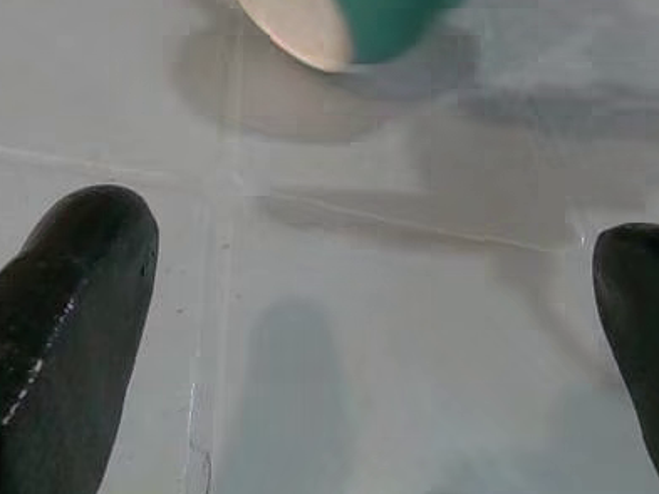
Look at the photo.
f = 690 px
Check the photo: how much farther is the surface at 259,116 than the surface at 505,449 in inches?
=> 2.5 inches.
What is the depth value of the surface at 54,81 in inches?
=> 8.3 inches.
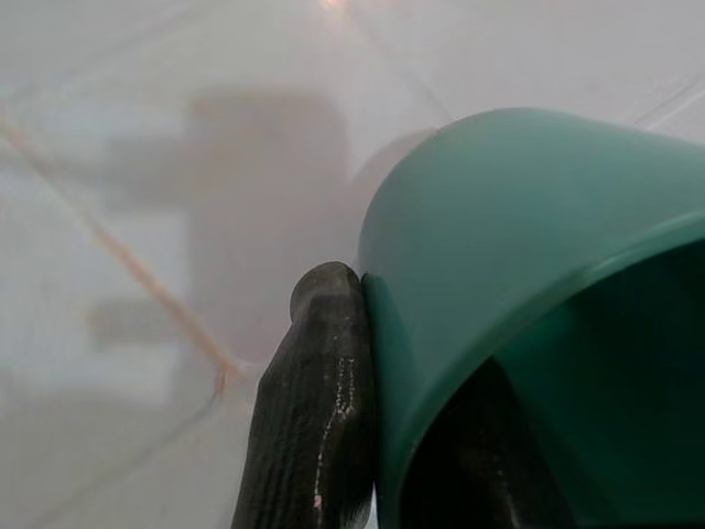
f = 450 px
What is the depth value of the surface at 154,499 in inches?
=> 5.3 inches.
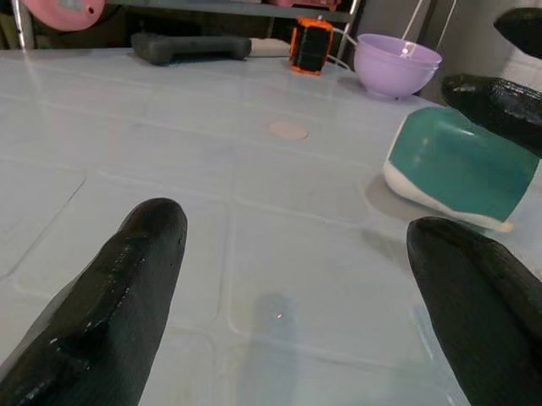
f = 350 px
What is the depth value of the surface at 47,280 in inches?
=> 6.9 inches.
